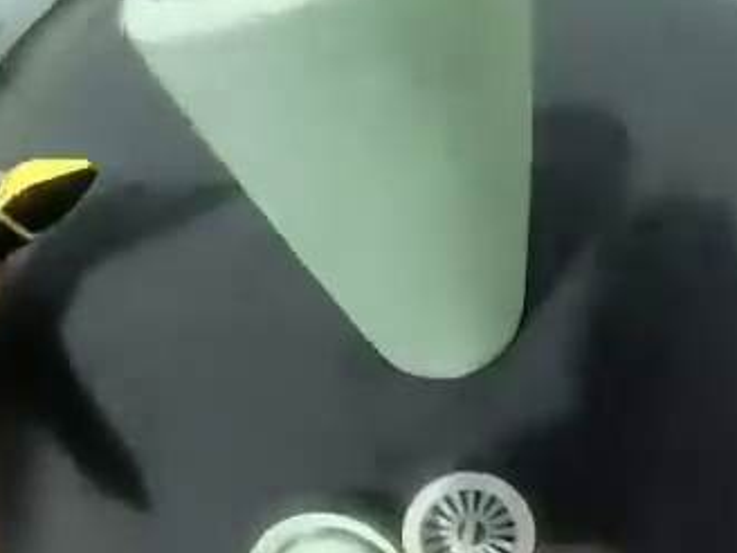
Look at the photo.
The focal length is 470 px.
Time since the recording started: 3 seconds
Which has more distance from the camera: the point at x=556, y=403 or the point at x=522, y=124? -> I'd go with the point at x=556, y=403.
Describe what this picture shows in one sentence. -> A large pale green object with a rounded, tapering end is seen close up over a dark grey surface, with a round slotted metal piece and part of another round object at the bottom and a yellow and black tip at the left.
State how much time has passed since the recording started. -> 3 seconds
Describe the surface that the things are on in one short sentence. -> It is a smooth, dark grey surface with shadows across it.
